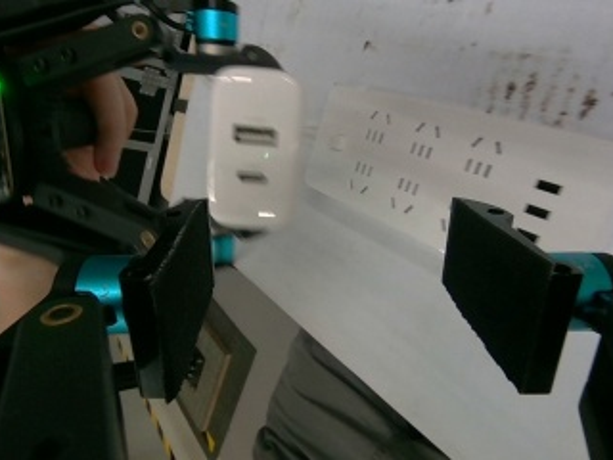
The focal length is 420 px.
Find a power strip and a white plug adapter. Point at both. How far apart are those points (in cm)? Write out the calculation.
Power strip: pixel (408, 152), depth ≈ 28.3 cm
White plug adapter: pixel (257, 209), depth ≈ 14.9 cm
Gap across the image ≈ 10.3 cm
Depth gap = 28.3 - 14.9 = 13.4 cm
Total distance = √(gap across the image² + depth gap²) = √(10.3² + 13.4²) = 16.9 cm
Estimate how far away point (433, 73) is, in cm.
30.2
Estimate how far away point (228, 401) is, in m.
1.437
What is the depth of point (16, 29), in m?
0.138
